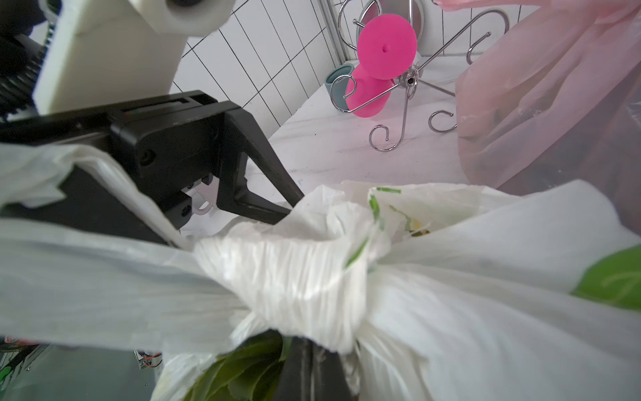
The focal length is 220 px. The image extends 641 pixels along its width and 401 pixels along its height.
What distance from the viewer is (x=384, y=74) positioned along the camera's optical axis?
1.003 feet

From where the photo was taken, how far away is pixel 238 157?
146mm

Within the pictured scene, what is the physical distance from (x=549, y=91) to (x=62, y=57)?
32.5cm

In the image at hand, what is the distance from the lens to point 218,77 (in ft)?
1.94

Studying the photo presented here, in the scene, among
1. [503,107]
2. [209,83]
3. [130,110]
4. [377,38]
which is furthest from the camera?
[209,83]

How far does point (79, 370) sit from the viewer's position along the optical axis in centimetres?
46.6

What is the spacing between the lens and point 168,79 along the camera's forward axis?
12.4 centimetres

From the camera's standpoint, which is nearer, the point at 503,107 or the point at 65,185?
the point at 65,185

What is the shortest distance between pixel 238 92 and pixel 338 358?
0.69 metres

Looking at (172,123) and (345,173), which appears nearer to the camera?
(172,123)

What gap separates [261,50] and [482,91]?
56.8 cm

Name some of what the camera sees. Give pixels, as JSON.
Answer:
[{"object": "pineapple", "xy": [239, 375]}]

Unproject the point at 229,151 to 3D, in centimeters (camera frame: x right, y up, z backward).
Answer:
(-5.3, 3.0, -14.6)

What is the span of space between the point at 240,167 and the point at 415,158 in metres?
0.33

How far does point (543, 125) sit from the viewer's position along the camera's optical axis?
0.19 metres

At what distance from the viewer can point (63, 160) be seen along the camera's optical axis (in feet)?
0.20

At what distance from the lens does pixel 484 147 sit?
0.26m

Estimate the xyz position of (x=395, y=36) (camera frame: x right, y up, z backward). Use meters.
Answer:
(0.110, 0.201, -0.295)
